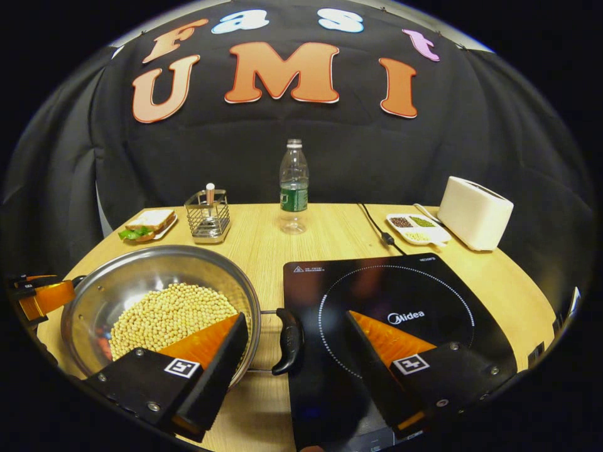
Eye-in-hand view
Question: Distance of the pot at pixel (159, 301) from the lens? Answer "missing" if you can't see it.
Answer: The pot at pixel (159, 301) is at a depth of 22.3 centimeters.

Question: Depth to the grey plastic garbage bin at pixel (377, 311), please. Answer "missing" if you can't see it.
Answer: missing

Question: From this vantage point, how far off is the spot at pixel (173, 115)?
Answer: The z-distance from the camera to the spot at pixel (173, 115) is 47.2 centimeters.

